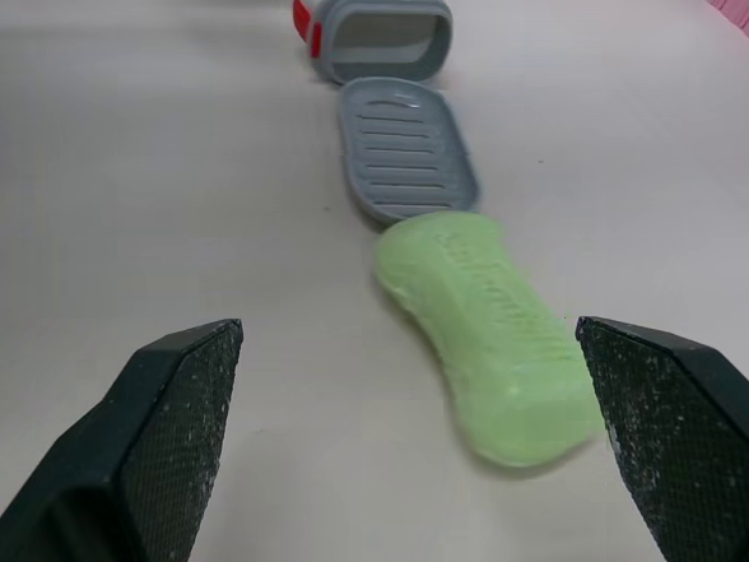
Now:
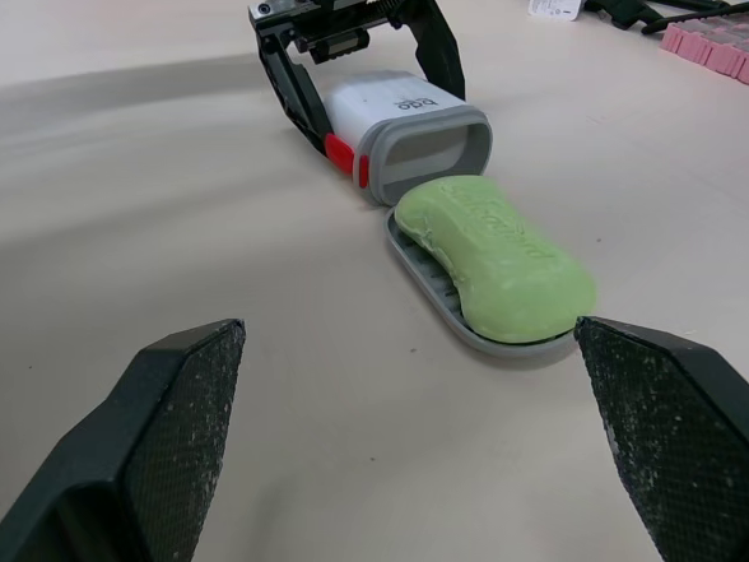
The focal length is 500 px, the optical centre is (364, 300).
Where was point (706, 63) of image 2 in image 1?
[744, 26]
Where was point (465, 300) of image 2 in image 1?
moved
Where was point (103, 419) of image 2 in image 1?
on the gripper
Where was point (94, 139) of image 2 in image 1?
out of view
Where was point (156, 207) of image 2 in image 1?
[138, 44]
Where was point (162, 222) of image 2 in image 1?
[140, 59]
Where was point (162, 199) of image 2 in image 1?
[146, 38]
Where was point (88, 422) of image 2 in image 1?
on the gripper
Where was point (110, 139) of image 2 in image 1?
out of view
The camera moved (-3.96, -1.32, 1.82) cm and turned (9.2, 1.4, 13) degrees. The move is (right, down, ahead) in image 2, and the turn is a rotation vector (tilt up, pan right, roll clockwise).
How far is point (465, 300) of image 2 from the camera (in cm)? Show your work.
In image 1: it moved, so can't triangulate
Depth ≈ 17.8 cm
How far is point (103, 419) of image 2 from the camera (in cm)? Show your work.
In image 1: it moves with the camera, so can't triangulate
Depth ≈ 6.2 cm
